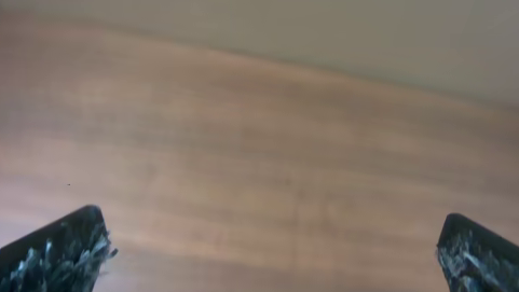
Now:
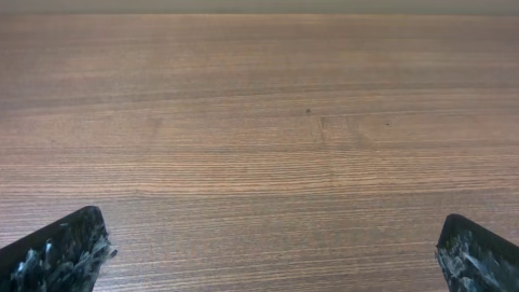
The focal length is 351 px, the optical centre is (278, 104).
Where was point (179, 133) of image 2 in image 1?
[171, 183]
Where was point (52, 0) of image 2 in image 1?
[71, 7]
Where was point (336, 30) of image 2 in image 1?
[329, 93]
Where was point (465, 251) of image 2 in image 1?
on the gripper
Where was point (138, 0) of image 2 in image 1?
[153, 24]
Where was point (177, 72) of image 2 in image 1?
[178, 114]
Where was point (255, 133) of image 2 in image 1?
[237, 195]
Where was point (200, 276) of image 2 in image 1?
out of view
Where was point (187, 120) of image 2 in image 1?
[179, 170]
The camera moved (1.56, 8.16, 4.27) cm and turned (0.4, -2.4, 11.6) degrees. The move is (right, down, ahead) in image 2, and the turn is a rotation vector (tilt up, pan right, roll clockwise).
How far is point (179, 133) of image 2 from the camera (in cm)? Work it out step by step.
In image 1: (171, 183)
Lens distortion: small
Corrected for the turn = (171, 183) rotated by (-0.4, 2.4, -11.6) degrees = (205, 203)
Parallax in y = 203 - 133 = 70 px
Pixels from centre = 203 - 104 = 99 px
Depth = (focal length · move down - pixels from centre · move ahead) / parallax = (351 · 8.16 - 99 · 4.27) / 70 = (2864.16 - 422.73) / 70 = 2441.43 / 70 = 34.9 cm
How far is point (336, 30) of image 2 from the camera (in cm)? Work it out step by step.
In image 1: (329, 93)
Lens distortion: small
Corrected for the turn = (329, 93) rotated by (-0.4, 2.4, -11.6) degrees = (341, 84)
Parallax in y = 84 - 30 = 54 px
Pixels from centre = 84 - 104 = -20 px
Depth = (focal length · move down - pixels from centre · move ahead) / parallax = (351 · 8.16 - (-20) · 4.27) / 54 = (2864.16 - (-85.4)) / 54 = 2949.56 / 54 = 54.6 cm
